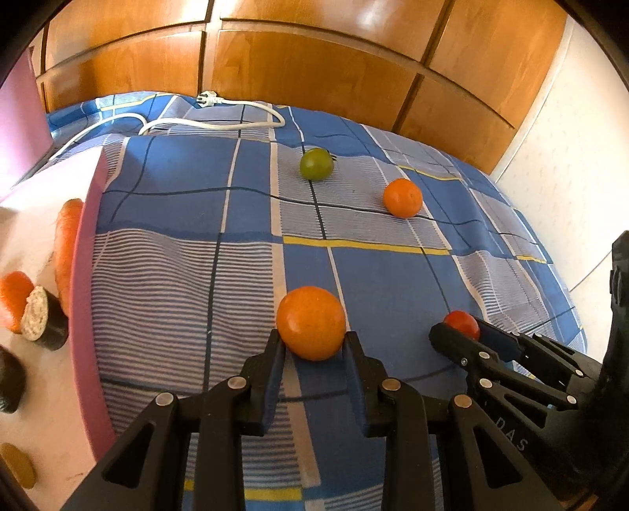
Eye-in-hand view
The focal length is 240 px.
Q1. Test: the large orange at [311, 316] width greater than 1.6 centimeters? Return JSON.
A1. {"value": true}

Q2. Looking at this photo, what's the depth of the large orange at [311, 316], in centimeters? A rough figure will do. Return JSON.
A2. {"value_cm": 10}

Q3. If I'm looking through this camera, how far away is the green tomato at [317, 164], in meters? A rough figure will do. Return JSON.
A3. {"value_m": 0.21}

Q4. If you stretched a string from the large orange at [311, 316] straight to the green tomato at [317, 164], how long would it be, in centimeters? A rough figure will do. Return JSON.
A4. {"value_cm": 16}

